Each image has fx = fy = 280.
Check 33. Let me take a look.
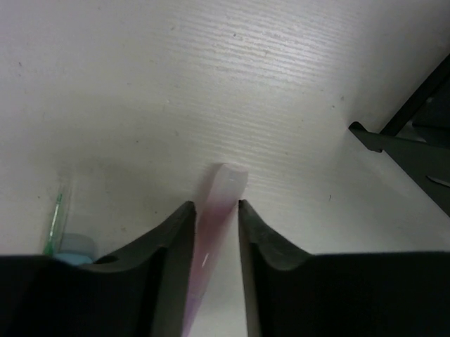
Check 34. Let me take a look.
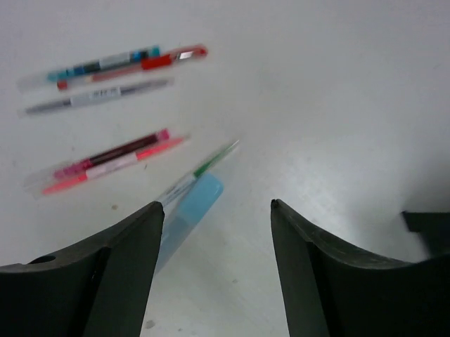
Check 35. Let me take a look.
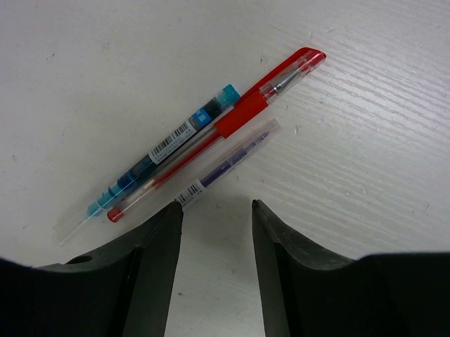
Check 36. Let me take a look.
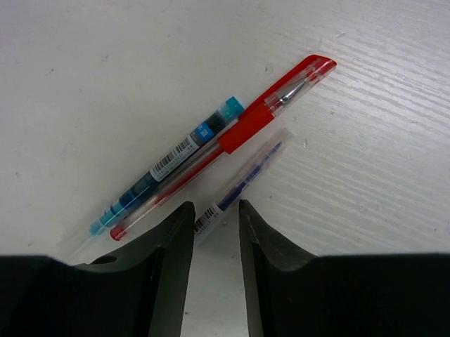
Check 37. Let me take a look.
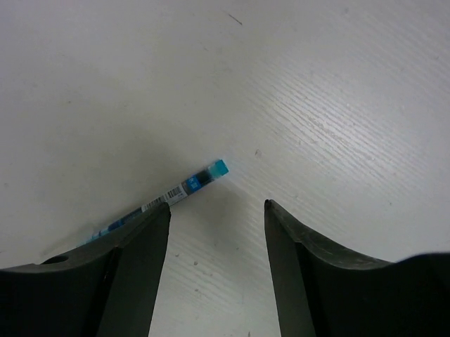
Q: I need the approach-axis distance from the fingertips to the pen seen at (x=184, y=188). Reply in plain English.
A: Something like 2.3 cm.
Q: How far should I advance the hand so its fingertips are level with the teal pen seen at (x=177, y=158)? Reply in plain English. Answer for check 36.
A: 1.6 cm in the pointing direction.
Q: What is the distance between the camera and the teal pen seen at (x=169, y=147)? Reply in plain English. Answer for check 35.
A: 15.1 cm, roughly.
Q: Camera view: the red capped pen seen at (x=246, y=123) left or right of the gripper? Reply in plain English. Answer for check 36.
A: That's right.
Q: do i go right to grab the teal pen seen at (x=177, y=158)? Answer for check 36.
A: no
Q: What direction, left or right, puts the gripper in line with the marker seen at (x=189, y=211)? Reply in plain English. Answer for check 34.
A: Going by the photo, left.
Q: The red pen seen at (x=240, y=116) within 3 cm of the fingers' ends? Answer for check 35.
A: no
